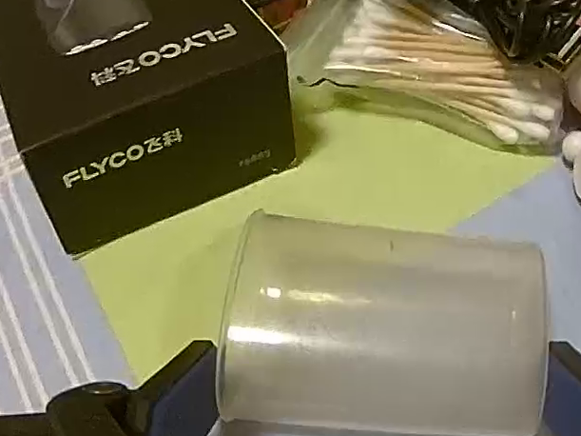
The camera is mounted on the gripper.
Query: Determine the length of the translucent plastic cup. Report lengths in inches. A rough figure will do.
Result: 3 inches
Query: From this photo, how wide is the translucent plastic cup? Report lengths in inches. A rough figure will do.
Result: 2 inches
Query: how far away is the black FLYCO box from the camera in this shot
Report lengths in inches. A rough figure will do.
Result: 7 inches
